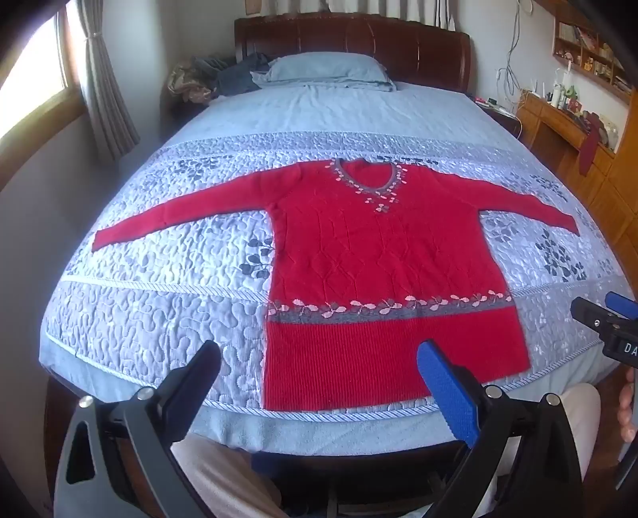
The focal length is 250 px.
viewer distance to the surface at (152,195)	51.9 centimeters.
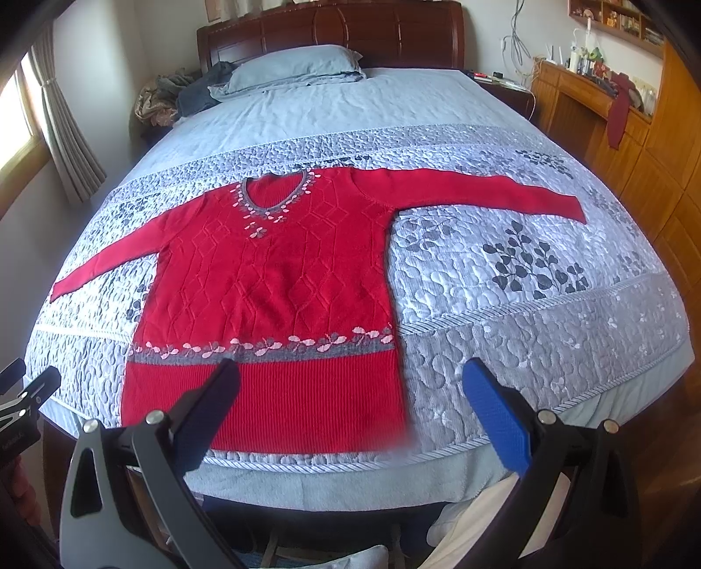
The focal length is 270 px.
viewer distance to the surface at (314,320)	34.0 centimeters.
